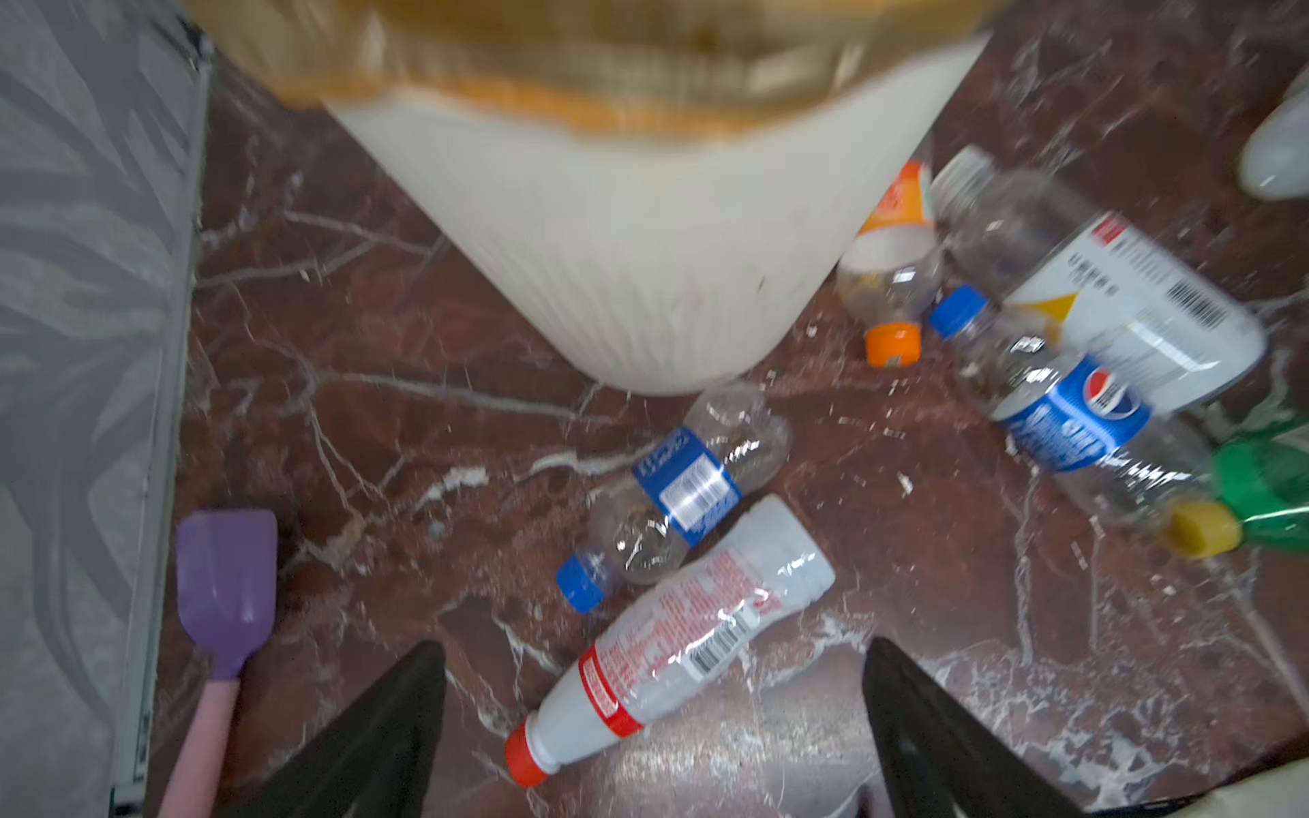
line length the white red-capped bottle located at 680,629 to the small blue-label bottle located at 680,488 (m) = 0.068
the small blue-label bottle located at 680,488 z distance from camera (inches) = 10.0
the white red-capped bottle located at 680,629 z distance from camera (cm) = 23.9
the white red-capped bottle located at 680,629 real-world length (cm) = 20.4
